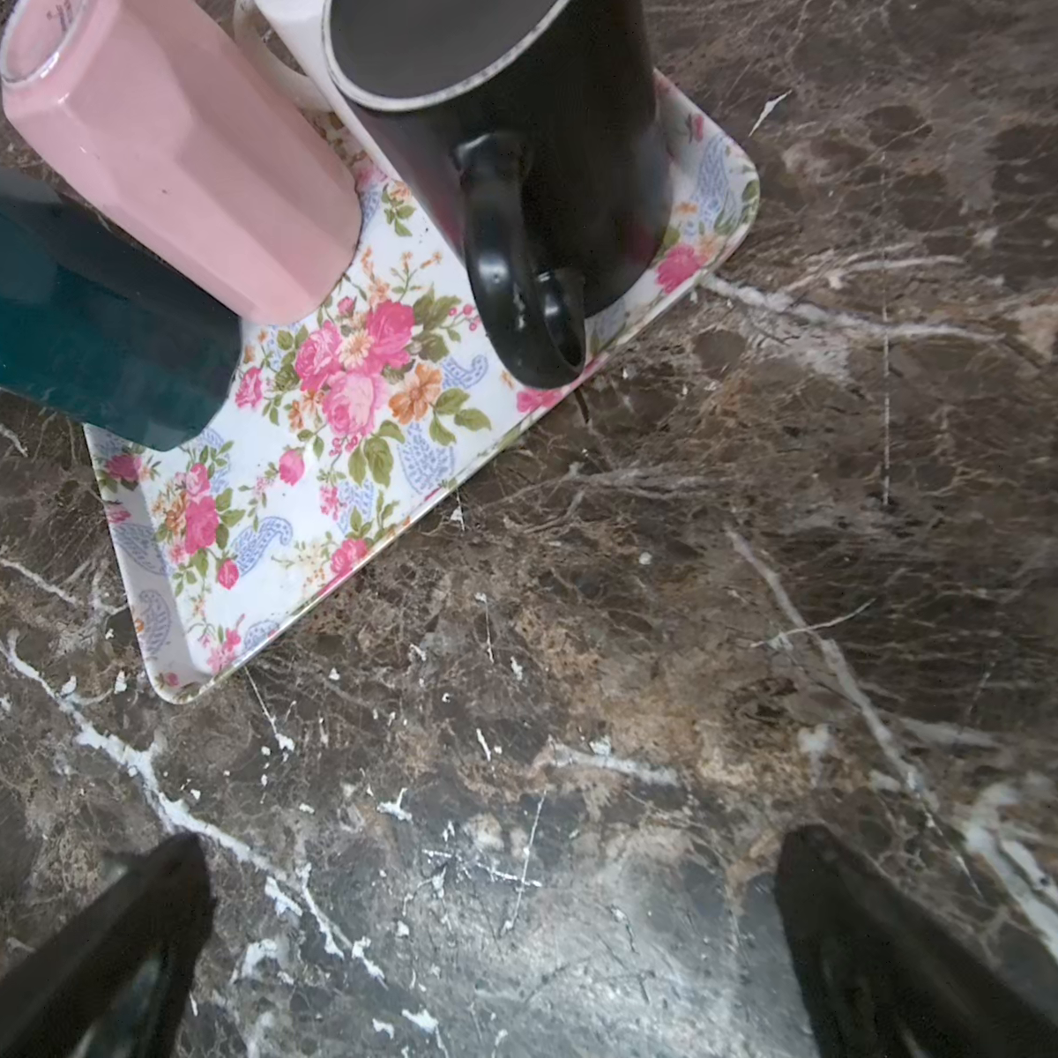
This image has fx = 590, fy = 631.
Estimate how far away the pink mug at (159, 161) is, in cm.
20.6
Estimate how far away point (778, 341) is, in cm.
19.2
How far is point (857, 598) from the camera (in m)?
0.170
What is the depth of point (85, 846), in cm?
27.7
